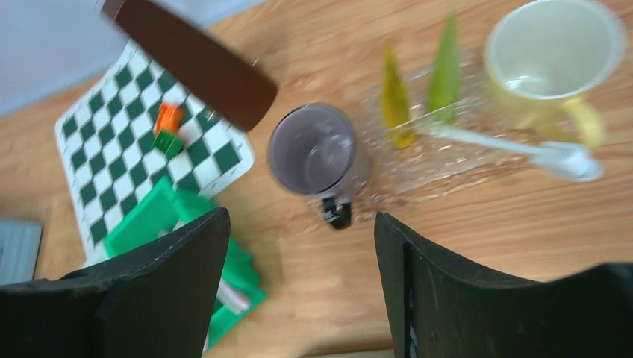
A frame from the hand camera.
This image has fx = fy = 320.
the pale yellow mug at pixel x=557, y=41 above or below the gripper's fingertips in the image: above
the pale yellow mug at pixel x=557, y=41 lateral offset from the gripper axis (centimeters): right 20.6
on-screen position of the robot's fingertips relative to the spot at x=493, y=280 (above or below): above
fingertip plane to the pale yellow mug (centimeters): 17.2
